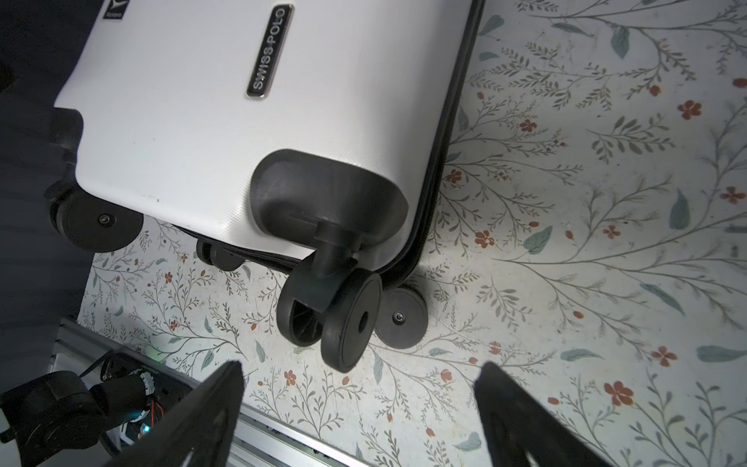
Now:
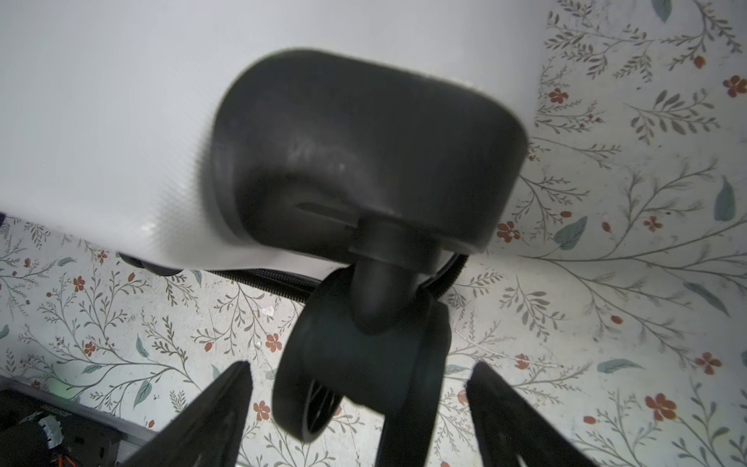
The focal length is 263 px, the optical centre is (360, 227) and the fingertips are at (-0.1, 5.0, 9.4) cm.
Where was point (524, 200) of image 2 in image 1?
[498, 213]
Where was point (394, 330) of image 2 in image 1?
[331, 276]
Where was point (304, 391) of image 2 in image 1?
[288, 306]
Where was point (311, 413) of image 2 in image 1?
[297, 328]
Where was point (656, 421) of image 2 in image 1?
[614, 406]
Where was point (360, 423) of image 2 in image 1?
[363, 392]
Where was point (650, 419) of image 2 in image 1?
[608, 403]
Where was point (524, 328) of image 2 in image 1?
[497, 320]
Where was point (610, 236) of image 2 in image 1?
[573, 243]
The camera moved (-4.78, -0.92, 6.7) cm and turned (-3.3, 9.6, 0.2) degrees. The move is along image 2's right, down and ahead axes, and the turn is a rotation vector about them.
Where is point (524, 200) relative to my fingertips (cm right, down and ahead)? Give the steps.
Same point in image 1: (498, 213)
Lens distortion: small
Corrected for the turn = (498, 213) rotated by (3.3, -9.6, -0.2) degrees = (446, 199)
Shift in x = 446 - 524 = -78 px
Pixels from centre = 446 - 360 = 86 px
Depth = (focal length * move right - pixels from centre * move ahead) / shift = (263 * (-4.78) - 86 * 6.7) / (-78) = (-1257.14 - 576.2) / (-78) = -1833.34 / (-78) = 23.5 cm
Right of the camera: about 14.8 cm
Down from the camera: about -2.3 cm
Offset = (right, down, depth) - fingertips = (14.8, -2.3, 23.5) - (-0.1, 5.0, 9.4) = (14.9, -7.3, 14.1) cm
If I closed now, would that point be between the fingertips? no
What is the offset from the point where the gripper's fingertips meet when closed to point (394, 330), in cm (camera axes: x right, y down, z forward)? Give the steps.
Same point in image 1: (331, 276)
Lens distortion: small
Corrected for the turn = (331, 276) rotated by (3.3, -9.6, -0.2) degrees = (286, 262)
Shift in x = 286 - 394 = -108 px
Pixels from centre = 286 - 360 = -74 px
Depth = (focal length * move right - pixels from centre * move ahead) / shift = (263 * (-4.78) - (-74) * 6.7) / (-108) = (-1257.14 - (-495.8)) / (-108) = -761.34 / (-108) = 7.0 cm
Right of the camera: about 0.9 cm
Down from the camera: about 2.6 cm
Offset = (right, down, depth) - fingertips = (0.9, 2.6, 7.0) - (-0.1, 5.0, 9.4) = (1.0, -2.4, -2.4) cm
If I closed now, would that point be between the fingertips? no
